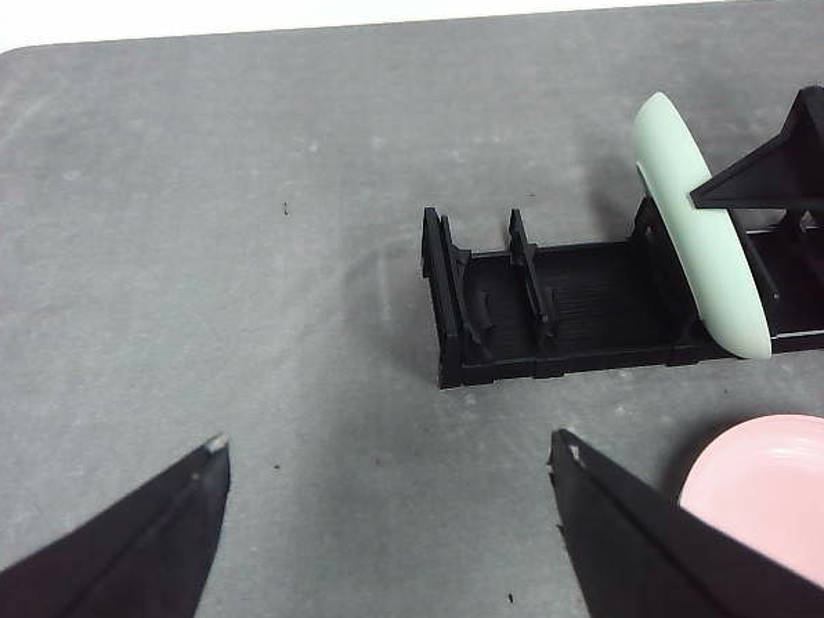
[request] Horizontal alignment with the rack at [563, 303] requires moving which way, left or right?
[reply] right
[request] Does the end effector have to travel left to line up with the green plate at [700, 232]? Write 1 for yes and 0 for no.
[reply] 0
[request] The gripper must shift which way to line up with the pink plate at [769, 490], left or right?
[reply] right
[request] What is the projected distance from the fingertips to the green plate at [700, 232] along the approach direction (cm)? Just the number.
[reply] 25.1
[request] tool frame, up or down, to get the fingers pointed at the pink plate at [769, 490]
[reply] down
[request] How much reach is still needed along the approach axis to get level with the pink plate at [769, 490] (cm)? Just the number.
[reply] 25.8
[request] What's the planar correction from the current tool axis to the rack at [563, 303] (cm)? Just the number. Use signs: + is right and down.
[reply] (14.0, 11.2)
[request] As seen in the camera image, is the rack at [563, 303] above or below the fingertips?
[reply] above
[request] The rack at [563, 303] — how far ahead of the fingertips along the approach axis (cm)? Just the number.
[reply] 38.1
